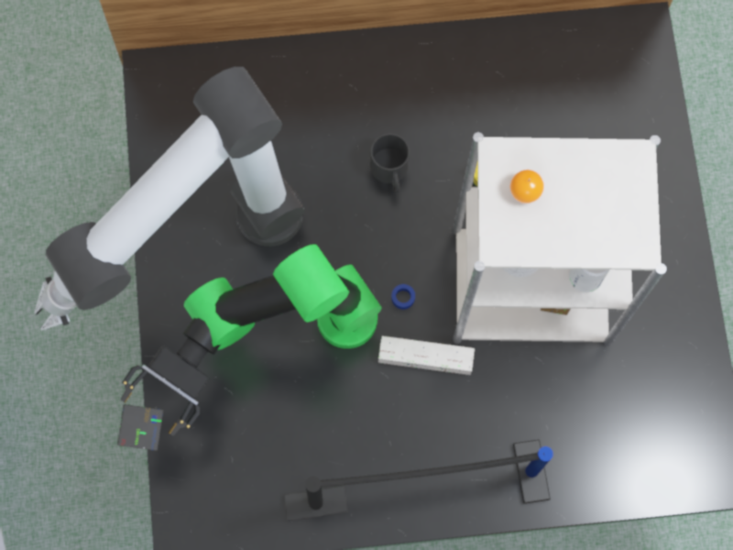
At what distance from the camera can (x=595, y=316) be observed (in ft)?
10.252

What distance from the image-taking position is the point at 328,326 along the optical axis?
308.6 centimetres

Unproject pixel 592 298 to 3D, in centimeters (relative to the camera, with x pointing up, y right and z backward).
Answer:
(-4.5, 43.4, -285.8)

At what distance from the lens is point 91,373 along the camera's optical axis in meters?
3.732

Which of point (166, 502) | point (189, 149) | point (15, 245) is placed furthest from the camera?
point (15, 245)

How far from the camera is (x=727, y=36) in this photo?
4.013 m

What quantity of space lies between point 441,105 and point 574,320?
0.559 metres

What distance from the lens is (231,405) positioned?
307.3cm

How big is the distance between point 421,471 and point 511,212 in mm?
542

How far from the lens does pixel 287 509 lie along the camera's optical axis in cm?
300.1

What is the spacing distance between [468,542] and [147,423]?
112.0cm

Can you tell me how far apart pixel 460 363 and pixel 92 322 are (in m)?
1.133

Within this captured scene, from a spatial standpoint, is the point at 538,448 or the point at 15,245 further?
the point at 15,245

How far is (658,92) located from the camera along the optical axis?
328.0 cm

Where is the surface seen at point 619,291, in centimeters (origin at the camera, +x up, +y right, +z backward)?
(-3.1, 48.7, -286.3)

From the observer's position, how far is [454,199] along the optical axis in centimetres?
320.4

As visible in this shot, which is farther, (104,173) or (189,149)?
(104,173)

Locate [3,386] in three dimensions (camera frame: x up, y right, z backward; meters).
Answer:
(-0.278, -0.908, -3.720)

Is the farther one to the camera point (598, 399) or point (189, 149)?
point (598, 399)

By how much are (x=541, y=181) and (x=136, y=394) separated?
150.4 centimetres

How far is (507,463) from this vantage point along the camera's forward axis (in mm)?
2837

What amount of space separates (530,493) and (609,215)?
68.1 centimetres

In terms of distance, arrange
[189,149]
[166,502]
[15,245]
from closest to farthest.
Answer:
1. [189,149]
2. [166,502]
3. [15,245]
